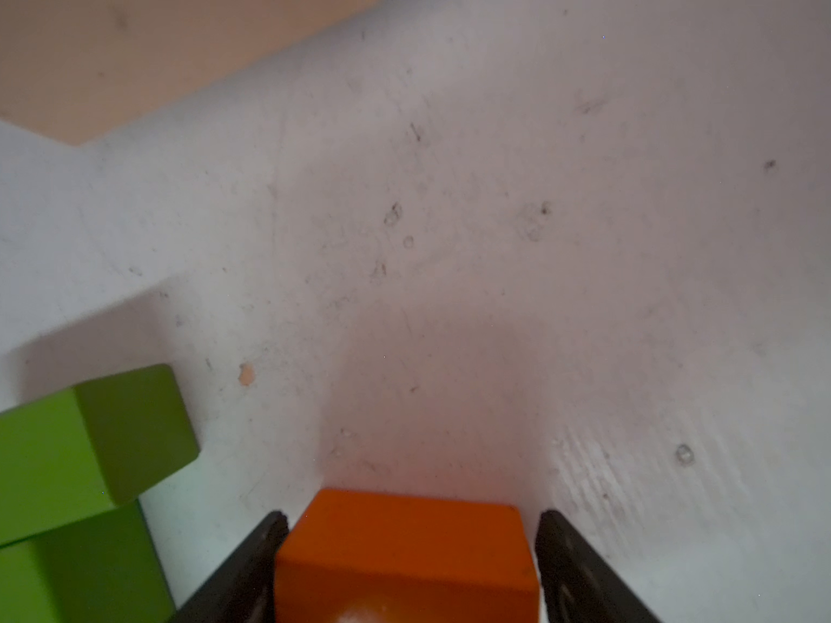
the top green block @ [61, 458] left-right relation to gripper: left
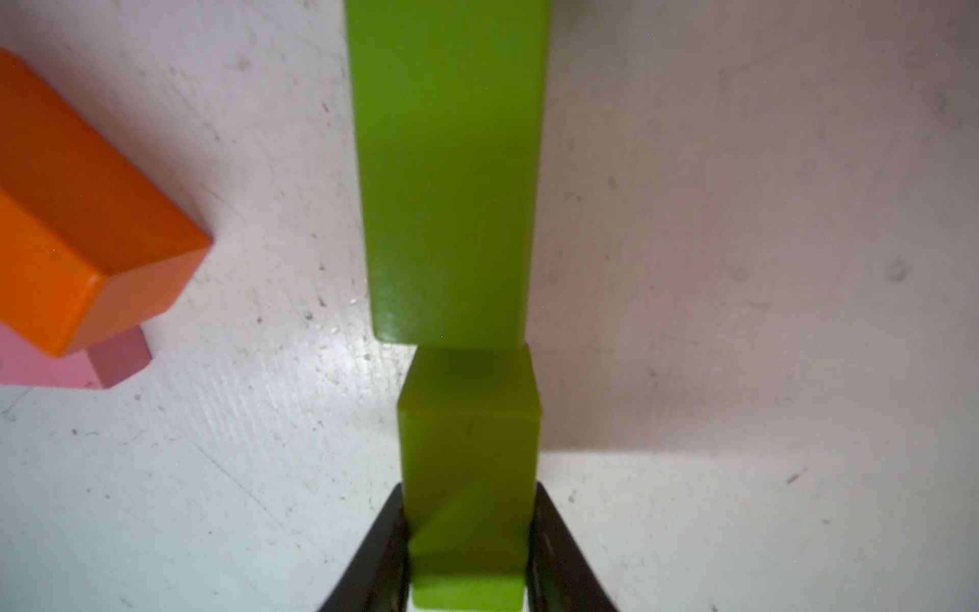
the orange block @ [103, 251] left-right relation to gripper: left
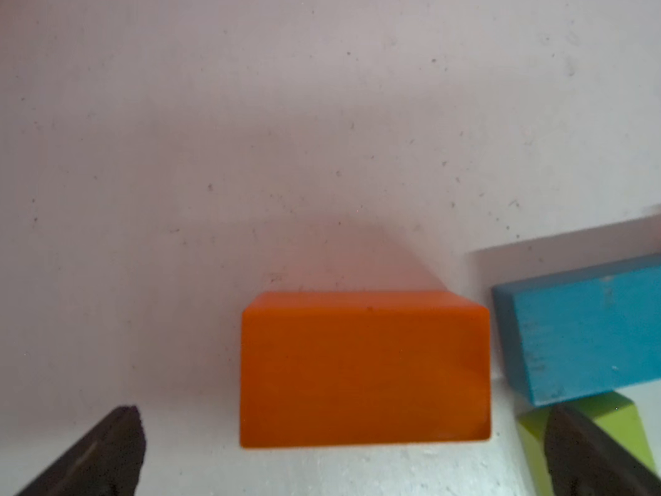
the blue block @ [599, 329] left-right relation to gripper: right
